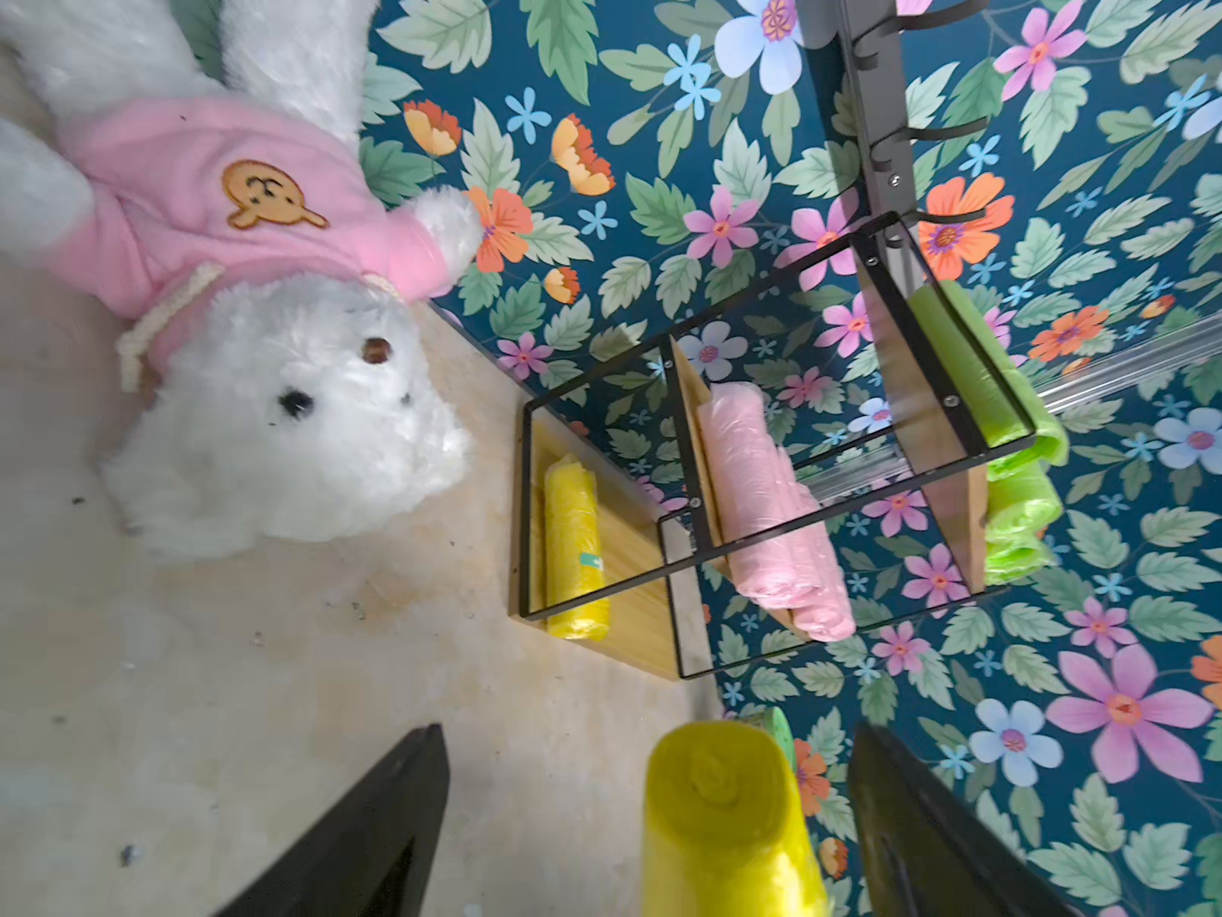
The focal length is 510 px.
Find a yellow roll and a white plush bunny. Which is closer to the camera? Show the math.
Yellow roll: at (573, 539), depth ≈ 43.7 cm
White plush bunny: at (202, 208), depth ≈ 22.1 cm
Compare the depths: 22.1 < 43.7
Closer: white plush bunny
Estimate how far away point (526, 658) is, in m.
0.409
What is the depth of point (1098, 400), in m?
0.736
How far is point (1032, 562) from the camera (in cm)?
46.3
